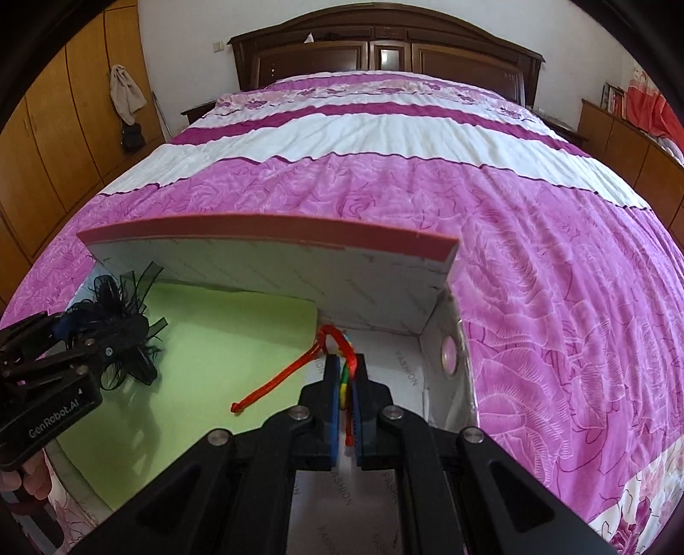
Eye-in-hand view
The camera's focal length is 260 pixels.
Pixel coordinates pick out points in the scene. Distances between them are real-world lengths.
Checking: how far is the point at <222, 265> from the point at <243, 112>?
Answer: 98.1 cm.
Work out whether the point at <405, 95> or the point at <363, 173> is the more distant one.
Answer: The point at <405, 95>.
How far away from the viewer does the point at <262, 245> sit?
Answer: 10.6 cm.
The point at <228, 317> from the point at <363, 173>, distance?
Answer: 22.2 cm.
Which is closer to where the photo was taken from, the point at <228, 317> or the point at <222, 265>?
Answer: The point at <222, 265>.
As seen in the photo, which lies farther from the camera: the point at <243, 112> or the point at <373, 360>?
Answer: The point at <243, 112>.
